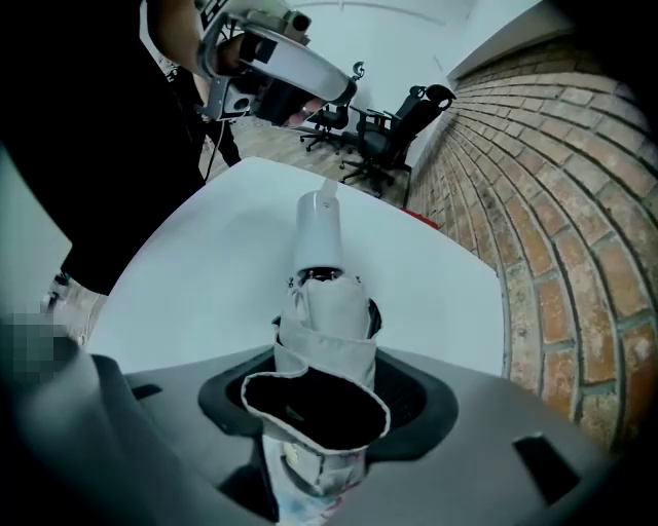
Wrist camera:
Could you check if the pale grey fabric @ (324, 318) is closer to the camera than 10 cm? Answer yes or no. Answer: yes
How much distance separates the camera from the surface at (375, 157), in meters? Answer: about 1.146 m
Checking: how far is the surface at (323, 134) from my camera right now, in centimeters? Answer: about 171.8 cm
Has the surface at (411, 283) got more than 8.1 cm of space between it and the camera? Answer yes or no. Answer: yes
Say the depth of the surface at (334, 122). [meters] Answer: about 1.340 m
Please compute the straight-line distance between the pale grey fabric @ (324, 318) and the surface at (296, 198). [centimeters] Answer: about 20.6 cm
